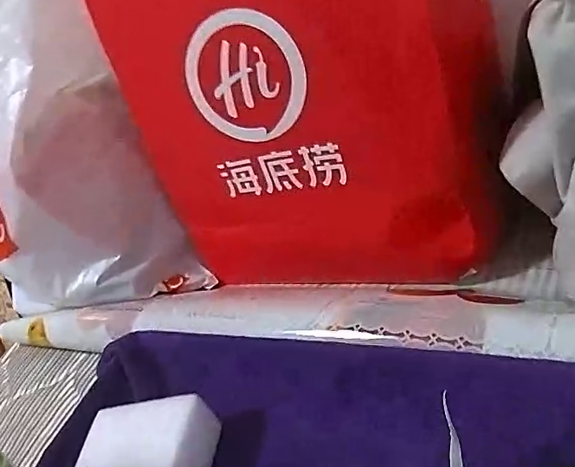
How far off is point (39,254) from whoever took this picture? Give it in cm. 41.8 centimetres
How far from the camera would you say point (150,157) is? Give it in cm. 39.5 centimetres
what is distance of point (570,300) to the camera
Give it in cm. 24.7 centimetres
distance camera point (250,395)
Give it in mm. 285 millimetres
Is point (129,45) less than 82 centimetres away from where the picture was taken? yes
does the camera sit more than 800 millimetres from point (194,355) no
